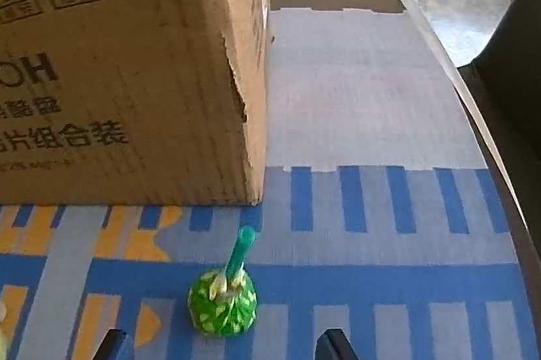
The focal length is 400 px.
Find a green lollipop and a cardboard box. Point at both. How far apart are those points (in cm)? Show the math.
Green lollipop: at (220, 299), depth ≈ 13.5 cm
Cardboard box: at (67, 42), depth ≈ 11.0 cm
Gap in the image plane ≈ 9.5 cm
Depth gap = 13.5 - 11.0 = 2.5 cm
Straight-line distance = √(gap in the image plane² + depth gap²) = √(9.5² + 2.5²) = 9.8 cm
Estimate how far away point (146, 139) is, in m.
0.148
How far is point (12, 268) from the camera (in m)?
0.183
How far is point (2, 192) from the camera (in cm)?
19.4
